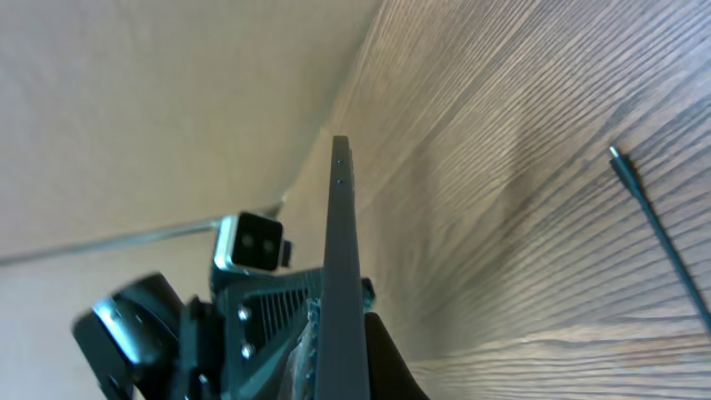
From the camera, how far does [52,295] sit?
718mm

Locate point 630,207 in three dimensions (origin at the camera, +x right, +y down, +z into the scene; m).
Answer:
(0.175, 0.006, 0.226)

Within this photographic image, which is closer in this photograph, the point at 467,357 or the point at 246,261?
the point at 246,261

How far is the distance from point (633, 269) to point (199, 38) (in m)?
0.43

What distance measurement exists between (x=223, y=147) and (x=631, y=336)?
549mm

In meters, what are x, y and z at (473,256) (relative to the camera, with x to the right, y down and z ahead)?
(0.115, 0.055, 0.344)

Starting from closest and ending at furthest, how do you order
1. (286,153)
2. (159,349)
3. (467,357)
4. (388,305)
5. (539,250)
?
(159,349)
(539,250)
(467,357)
(388,305)
(286,153)

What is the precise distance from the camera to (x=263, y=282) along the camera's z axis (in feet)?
0.65

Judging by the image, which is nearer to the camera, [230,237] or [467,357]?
[230,237]

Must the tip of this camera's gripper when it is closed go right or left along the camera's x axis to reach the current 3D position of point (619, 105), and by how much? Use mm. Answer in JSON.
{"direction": "right", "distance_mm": 165}

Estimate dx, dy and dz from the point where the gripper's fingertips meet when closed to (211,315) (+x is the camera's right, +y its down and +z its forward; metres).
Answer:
(-0.081, 0.032, 0.112)

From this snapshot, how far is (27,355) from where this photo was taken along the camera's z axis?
2.204ft

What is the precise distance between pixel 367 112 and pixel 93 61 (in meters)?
0.29

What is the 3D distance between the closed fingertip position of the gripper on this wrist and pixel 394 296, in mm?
391

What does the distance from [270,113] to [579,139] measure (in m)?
0.41

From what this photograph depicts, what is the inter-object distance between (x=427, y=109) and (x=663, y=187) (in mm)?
205

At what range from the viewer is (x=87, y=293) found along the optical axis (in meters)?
0.75

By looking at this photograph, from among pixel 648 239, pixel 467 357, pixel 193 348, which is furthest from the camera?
pixel 467 357

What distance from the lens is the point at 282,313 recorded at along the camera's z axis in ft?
0.61

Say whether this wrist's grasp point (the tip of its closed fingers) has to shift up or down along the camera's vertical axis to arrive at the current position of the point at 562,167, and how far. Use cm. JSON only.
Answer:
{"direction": "up", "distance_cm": 5.7}

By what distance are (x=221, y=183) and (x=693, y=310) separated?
26.42 inches

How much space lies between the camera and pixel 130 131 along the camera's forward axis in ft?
1.51

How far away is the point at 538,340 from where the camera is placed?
299mm

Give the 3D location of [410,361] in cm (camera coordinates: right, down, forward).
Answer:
(7.5, 21.2, 46.7)

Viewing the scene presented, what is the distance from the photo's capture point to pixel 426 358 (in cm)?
43.8

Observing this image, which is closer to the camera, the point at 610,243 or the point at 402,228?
the point at 610,243

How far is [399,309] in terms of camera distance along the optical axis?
1.530ft
